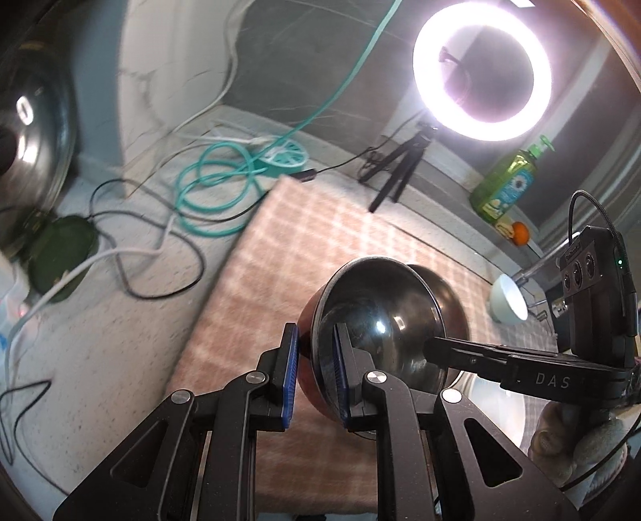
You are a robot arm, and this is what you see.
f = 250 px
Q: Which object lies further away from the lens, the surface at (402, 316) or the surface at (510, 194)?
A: That would be the surface at (510, 194).
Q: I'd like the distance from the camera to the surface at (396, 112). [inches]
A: Around 16 in.
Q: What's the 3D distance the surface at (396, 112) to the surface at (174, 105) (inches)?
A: It comes to 16 in.
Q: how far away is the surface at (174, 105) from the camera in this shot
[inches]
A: Approximately 12 in.
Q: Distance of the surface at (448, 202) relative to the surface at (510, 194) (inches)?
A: Just about 7 in.
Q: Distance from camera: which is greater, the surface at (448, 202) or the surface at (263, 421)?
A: the surface at (448, 202)
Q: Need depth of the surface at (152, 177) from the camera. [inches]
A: About 13 in from the camera.
